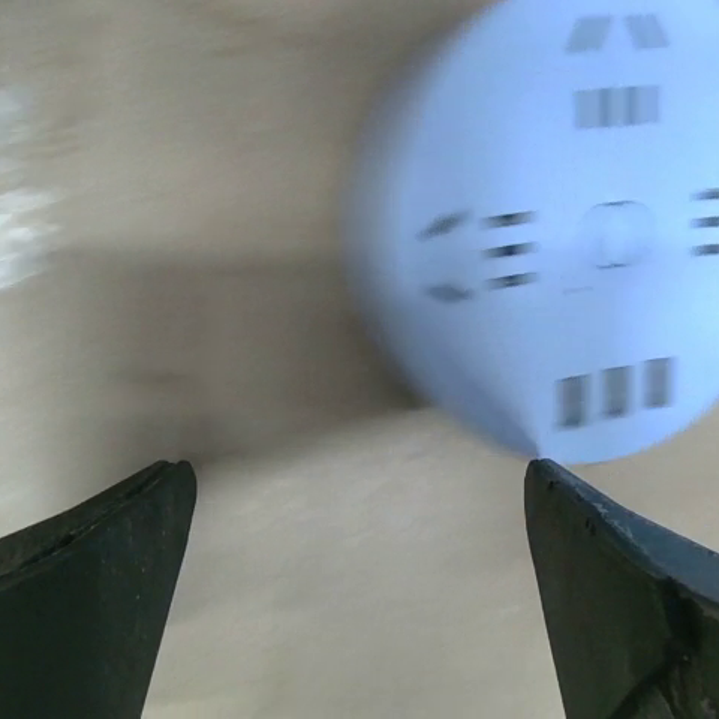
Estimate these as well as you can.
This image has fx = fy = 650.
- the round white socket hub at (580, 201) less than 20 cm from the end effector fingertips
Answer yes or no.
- yes
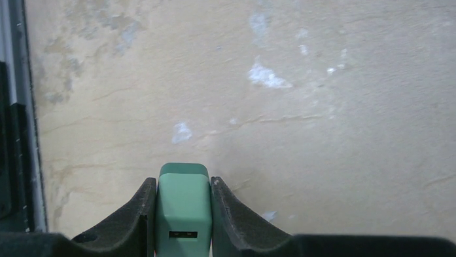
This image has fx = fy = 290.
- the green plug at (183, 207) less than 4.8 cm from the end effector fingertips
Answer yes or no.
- yes
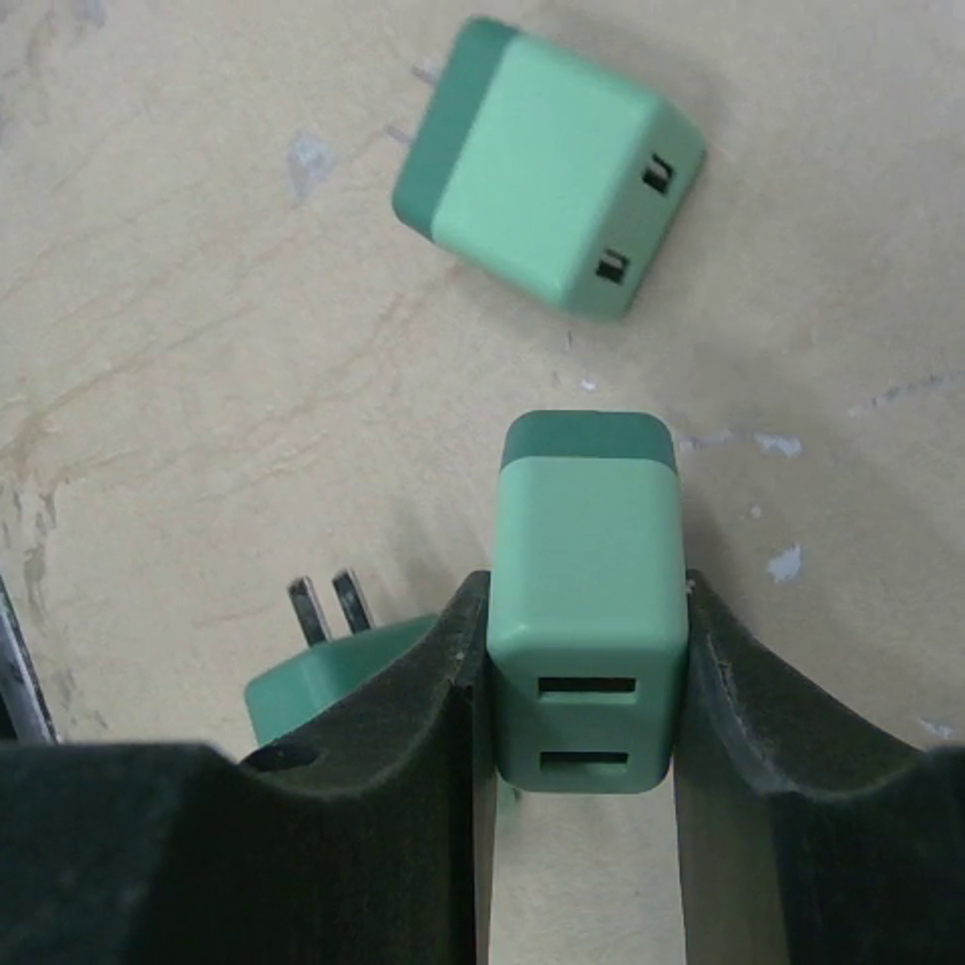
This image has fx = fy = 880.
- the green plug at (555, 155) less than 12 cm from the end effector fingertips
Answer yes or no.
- yes
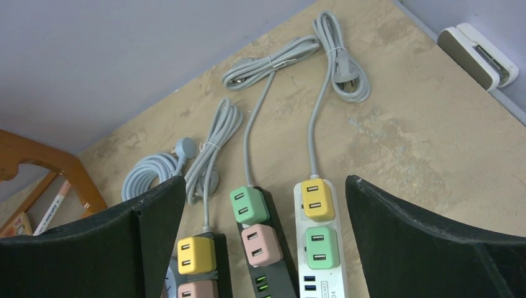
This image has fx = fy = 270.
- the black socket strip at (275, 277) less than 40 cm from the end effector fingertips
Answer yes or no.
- yes
